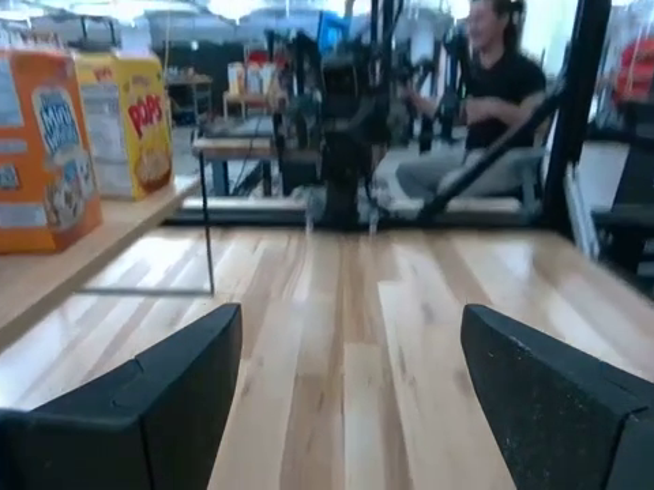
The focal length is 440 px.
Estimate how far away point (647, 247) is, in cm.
74.8
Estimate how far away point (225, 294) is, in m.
0.551
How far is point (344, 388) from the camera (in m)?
0.384
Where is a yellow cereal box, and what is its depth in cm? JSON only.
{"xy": [119, 76], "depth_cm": 36.3}
